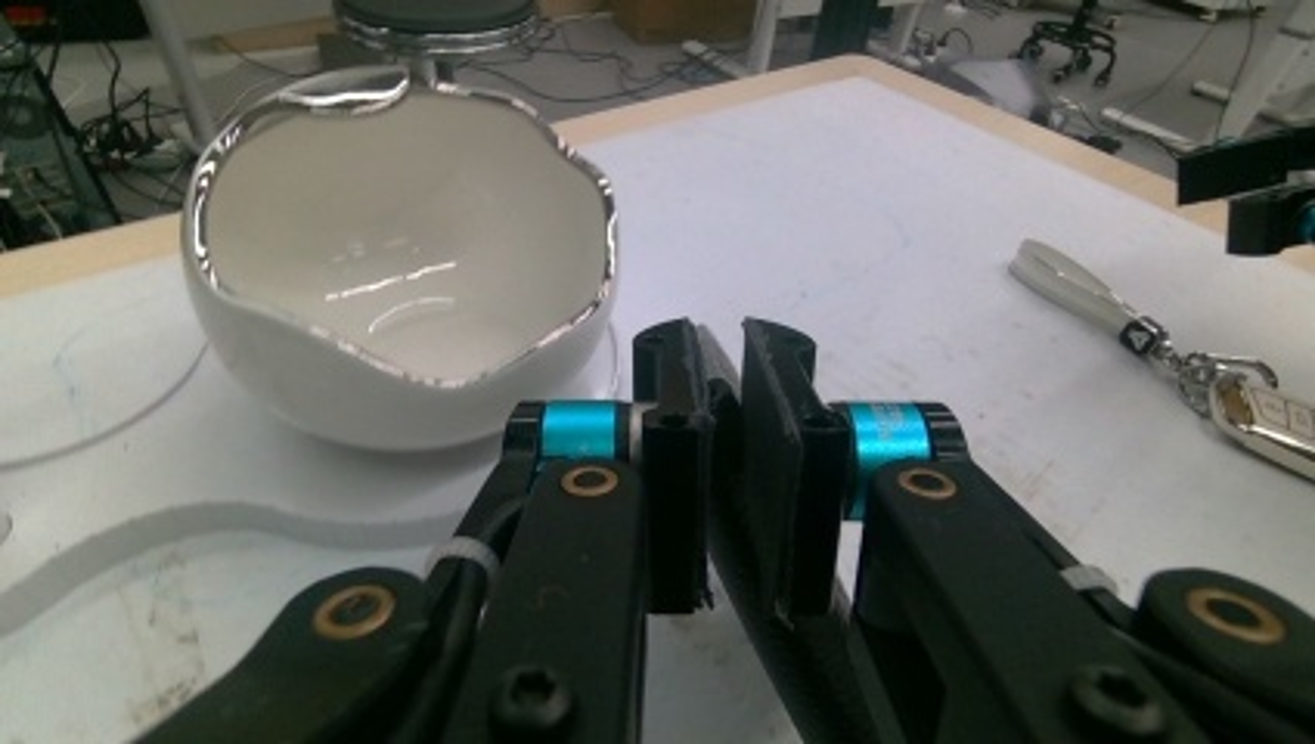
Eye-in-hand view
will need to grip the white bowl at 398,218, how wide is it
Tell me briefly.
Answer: The white bowl at 398,218: about 4.9 inches.
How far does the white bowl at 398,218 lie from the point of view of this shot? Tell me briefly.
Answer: Somewhere near 10.7 inches.
